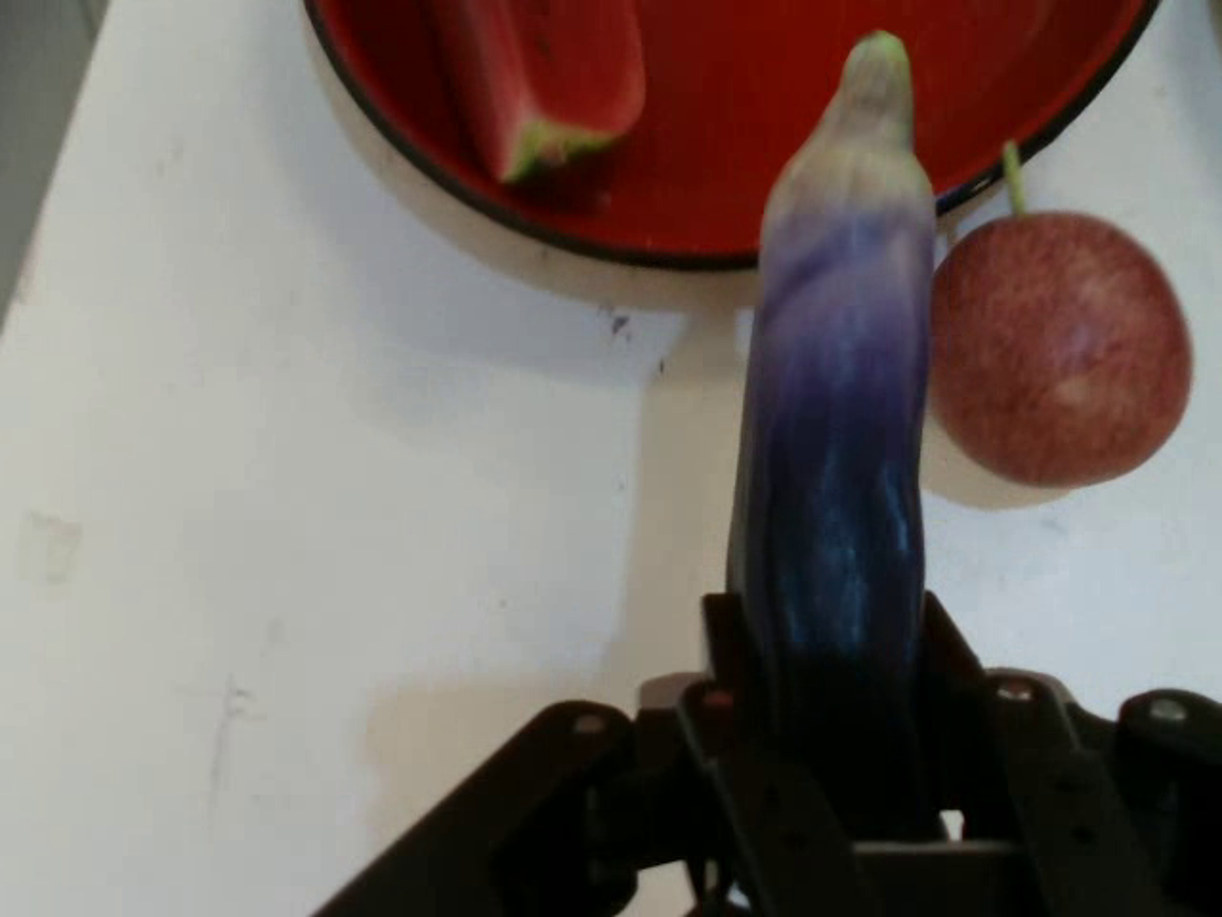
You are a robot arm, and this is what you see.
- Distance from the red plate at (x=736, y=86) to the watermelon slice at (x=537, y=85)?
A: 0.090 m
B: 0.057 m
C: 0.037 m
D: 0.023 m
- A
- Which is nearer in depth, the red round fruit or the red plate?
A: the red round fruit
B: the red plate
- A
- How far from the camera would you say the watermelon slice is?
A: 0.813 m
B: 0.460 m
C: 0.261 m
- C
